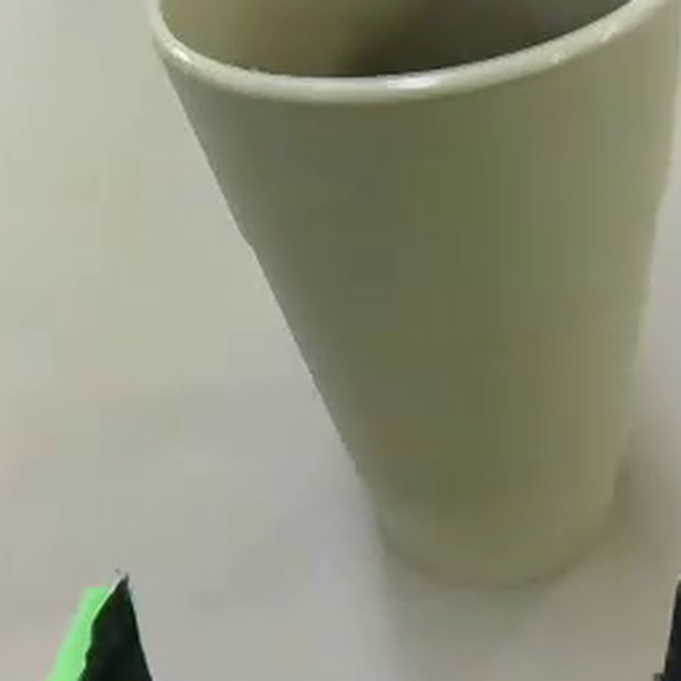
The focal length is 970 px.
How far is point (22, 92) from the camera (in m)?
0.441
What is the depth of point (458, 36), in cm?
19.9
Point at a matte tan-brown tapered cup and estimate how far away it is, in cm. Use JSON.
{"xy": [417, 46], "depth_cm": 20.2}
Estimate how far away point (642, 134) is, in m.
0.140
